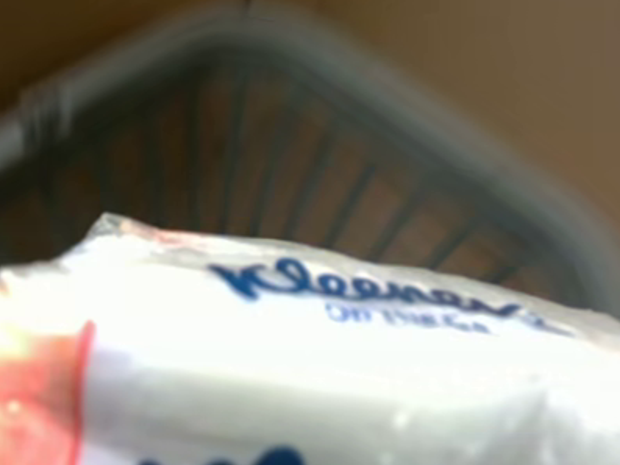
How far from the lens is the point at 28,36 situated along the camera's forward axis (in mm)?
300

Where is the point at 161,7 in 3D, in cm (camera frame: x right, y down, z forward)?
(-11.3, -17.1, 38.1)

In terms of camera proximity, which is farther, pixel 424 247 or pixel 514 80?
pixel 514 80

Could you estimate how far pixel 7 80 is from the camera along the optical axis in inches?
11.88

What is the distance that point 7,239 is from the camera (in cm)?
25.6

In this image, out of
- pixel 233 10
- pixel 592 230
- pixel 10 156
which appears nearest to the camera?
pixel 10 156

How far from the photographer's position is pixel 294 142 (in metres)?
0.36

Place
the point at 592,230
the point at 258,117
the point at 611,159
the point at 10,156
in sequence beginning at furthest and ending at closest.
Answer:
1. the point at 611,159
2. the point at 258,117
3. the point at 592,230
4. the point at 10,156

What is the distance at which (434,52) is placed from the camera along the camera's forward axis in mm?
523

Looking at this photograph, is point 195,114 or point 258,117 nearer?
point 195,114

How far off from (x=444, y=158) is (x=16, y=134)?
226mm

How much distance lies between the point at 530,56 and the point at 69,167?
0.40 meters

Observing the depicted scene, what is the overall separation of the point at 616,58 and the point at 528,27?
0.07 meters

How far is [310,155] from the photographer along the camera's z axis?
14.06 inches

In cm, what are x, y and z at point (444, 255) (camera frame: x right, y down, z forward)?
(8.7, 1.5, 33.6)

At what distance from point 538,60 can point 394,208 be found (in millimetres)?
232

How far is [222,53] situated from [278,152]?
8.3cm

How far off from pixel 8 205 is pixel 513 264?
0.28 m

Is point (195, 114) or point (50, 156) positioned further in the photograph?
point (195, 114)

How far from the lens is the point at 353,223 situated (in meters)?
0.37

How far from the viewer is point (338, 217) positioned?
0.37 m

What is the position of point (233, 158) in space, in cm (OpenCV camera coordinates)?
(-5.9, -5.6, 38.7)

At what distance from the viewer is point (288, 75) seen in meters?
0.33
